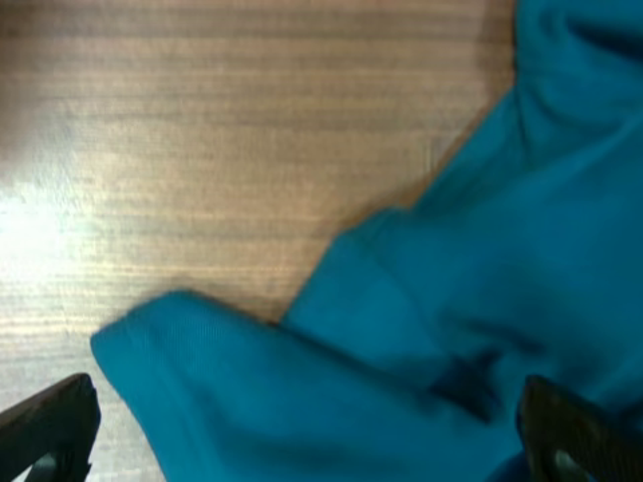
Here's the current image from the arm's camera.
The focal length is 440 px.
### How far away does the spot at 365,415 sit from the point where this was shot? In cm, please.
20.2cm

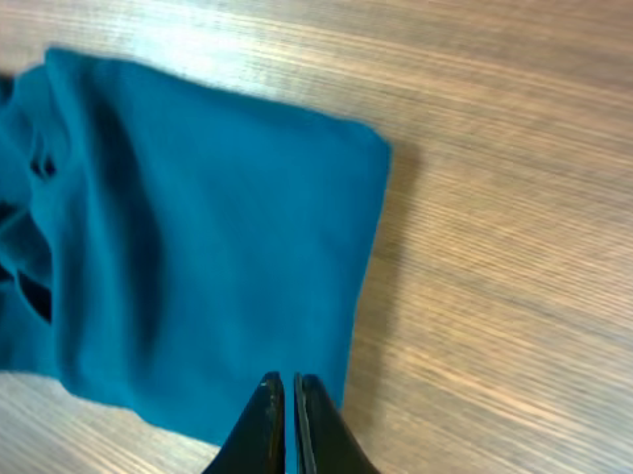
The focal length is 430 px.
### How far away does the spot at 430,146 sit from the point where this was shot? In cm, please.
20.4cm

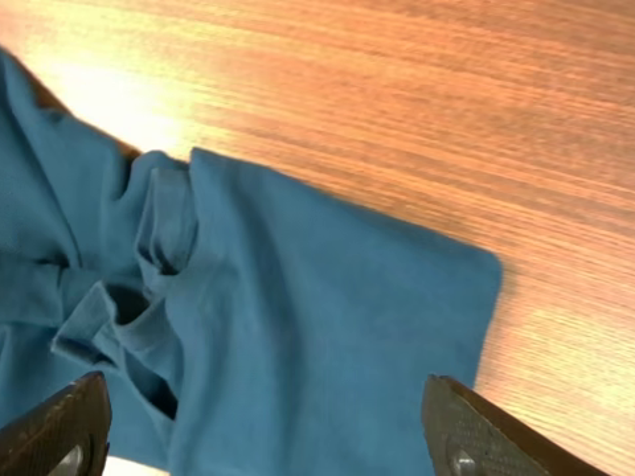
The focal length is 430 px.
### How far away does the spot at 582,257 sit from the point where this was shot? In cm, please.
26.0cm

